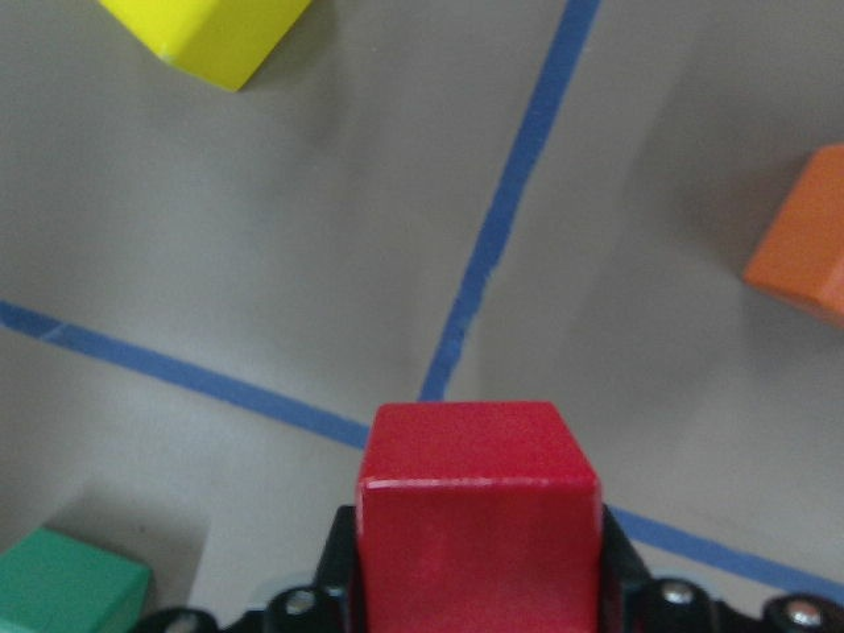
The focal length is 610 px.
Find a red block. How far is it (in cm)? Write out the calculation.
Pixel: (478, 509)
Endpoints: (356, 517), (602, 517)
Size in the image = 602 − 356 = 246 px
True size ≈ 5.1 cm
Distance = focal length × true size ÷ size in the image = 610 × 5.1 ÷ 246 = 12.6 cm
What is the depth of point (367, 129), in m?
0.22
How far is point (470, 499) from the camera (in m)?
0.13
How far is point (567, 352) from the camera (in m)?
0.23
